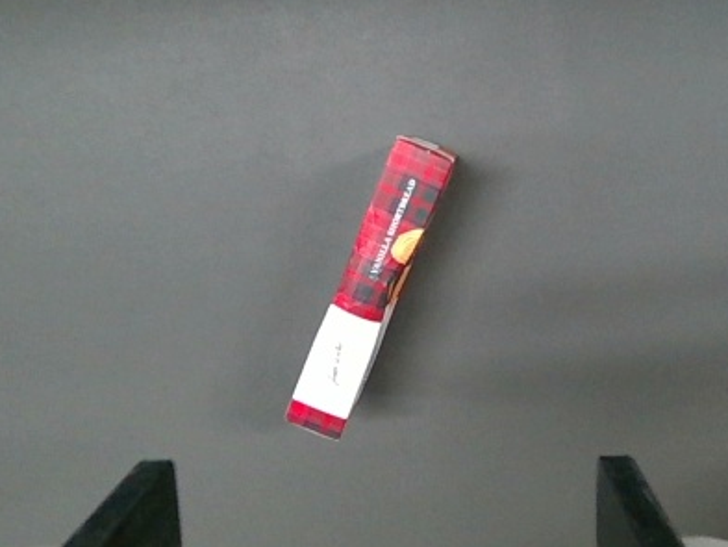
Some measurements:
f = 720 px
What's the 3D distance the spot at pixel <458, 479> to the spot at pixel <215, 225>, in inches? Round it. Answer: ~11 inches
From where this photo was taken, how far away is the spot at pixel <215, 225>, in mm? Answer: ~569 millimeters
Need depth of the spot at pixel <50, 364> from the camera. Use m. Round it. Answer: ~0.61 meters
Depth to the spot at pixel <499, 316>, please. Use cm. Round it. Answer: ~55 centimeters
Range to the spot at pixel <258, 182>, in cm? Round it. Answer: ~56 centimeters
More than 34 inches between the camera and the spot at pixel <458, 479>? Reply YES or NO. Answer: NO
